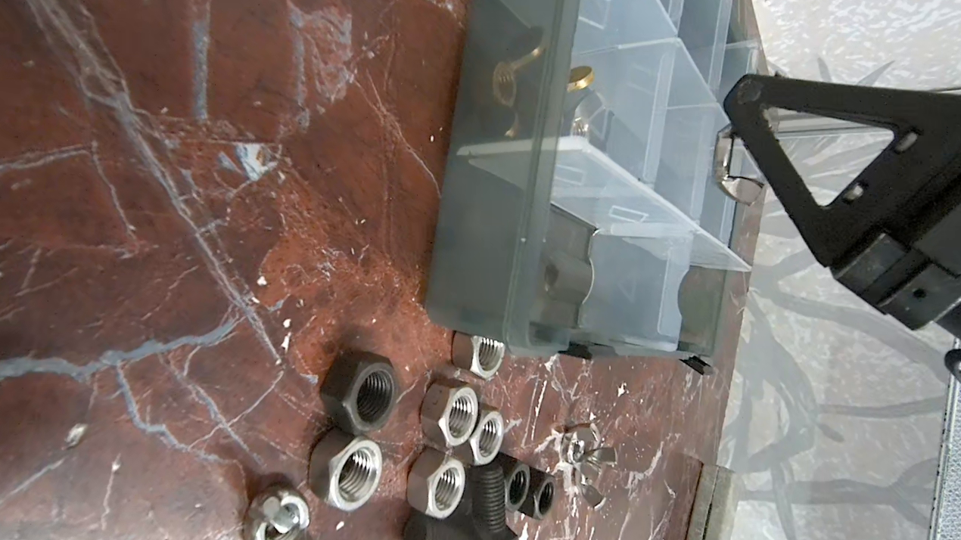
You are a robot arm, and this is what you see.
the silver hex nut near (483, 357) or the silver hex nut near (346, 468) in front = the silver hex nut near (346, 468)
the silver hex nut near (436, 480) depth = 20.8 cm
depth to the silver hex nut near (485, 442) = 24.0 cm
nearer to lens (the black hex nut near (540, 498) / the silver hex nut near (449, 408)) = the silver hex nut
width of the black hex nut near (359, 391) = 2.6 cm
